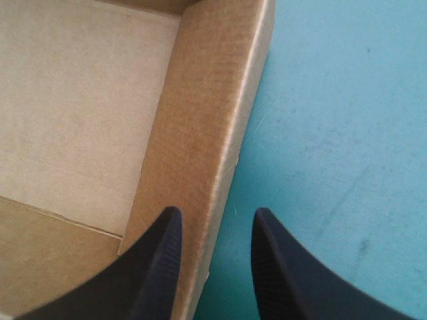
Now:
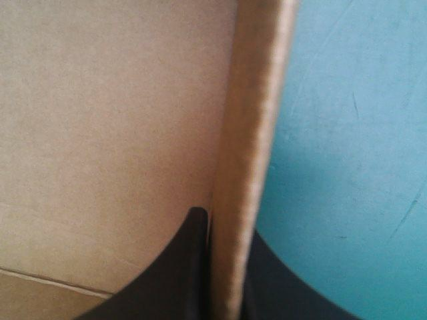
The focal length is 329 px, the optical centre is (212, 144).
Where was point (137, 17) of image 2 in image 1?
[116, 148]
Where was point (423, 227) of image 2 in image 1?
hidden
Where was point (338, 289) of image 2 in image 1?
out of view
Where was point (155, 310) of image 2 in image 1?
on the gripper
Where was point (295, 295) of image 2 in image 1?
on the gripper
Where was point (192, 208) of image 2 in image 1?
on the gripper
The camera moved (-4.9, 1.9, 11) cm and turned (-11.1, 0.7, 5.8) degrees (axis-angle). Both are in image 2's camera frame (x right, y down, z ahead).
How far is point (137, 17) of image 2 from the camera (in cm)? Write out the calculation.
Same point in image 1: (116, 148)
Lens distortion: small
Without the rotation = (116, 148) rotated by (11.1, -0.7, -5.8) degrees = (108, 94)
Shift in y = 94 - 17 = 77 px
Pixels from centre = 94 - 144 = -50 px
Depth = (focal length * move down - pixels from centre * move ahead) / shift = (329 * 1.9 - (-50) * 11) / 77 = (625.1 - (-550)) / 77 = 1175.1 / 77 = 15.3 cm
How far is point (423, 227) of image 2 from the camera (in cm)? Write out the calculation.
Same point in image 1: hidden, so can't triangulate
Depth: about 15.7 cm
